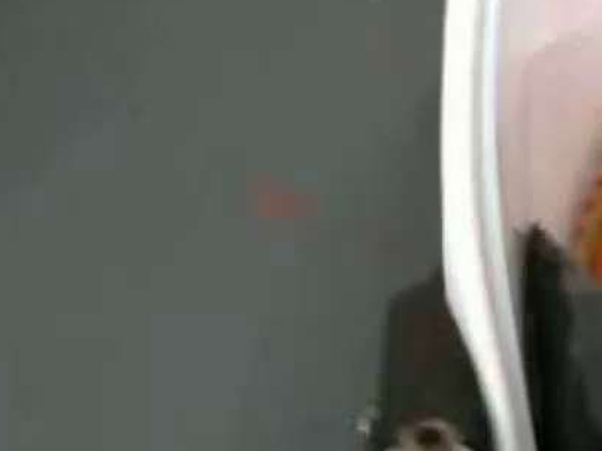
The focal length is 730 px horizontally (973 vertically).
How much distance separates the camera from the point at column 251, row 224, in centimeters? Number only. 18.7
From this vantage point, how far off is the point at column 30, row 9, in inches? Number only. 8.9
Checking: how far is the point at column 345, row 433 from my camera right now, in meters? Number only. 0.161
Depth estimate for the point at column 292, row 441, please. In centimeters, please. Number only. 16.2
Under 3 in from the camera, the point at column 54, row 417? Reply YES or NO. NO
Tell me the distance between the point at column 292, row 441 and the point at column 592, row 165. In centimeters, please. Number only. 8.4
